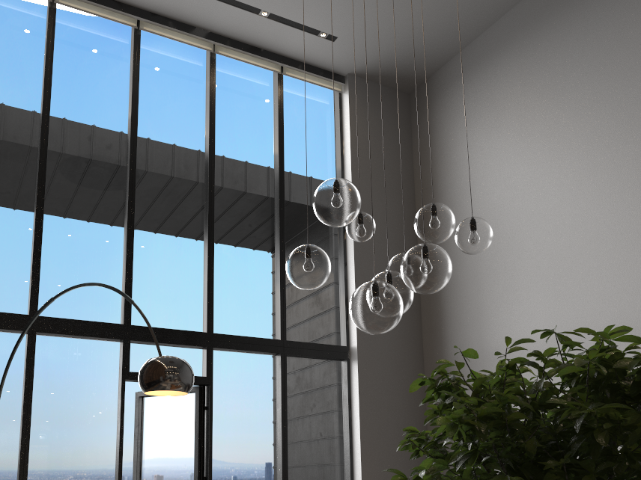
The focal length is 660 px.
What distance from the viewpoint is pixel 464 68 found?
8.18 metres

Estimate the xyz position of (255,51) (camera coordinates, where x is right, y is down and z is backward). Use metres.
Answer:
(-0.76, -2.14, -8.08)

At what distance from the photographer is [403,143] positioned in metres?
8.75

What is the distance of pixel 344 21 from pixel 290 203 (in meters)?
2.05

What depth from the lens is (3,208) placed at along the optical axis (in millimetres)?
6201

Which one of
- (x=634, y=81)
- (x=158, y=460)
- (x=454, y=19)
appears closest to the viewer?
(x=634, y=81)

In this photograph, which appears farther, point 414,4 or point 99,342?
point 414,4

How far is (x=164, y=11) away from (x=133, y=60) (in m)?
0.65

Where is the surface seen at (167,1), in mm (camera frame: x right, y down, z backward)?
(-1609, -2462, -7373)

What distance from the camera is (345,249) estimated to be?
26.1 ft

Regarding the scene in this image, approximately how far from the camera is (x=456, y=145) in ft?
26.4

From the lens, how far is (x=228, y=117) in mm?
7841

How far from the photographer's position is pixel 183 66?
775 cm

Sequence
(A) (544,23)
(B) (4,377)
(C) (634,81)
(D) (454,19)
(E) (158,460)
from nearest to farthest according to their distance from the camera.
(B) (4,377), (C) (634,81), (E) (158,460), (A) (544,23), (D) (454,19)

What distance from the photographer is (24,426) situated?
5526 millimetres

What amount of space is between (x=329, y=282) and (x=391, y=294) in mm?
5022

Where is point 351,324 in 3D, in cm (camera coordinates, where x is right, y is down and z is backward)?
(36, 98, -757)

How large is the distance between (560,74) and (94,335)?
17.0 ft

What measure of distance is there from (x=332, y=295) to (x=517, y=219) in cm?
223

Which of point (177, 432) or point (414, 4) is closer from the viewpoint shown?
point (177, 432)

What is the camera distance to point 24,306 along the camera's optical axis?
5985 millimetres

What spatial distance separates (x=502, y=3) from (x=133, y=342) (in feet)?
17.3

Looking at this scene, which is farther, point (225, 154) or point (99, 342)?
point (225, 154)
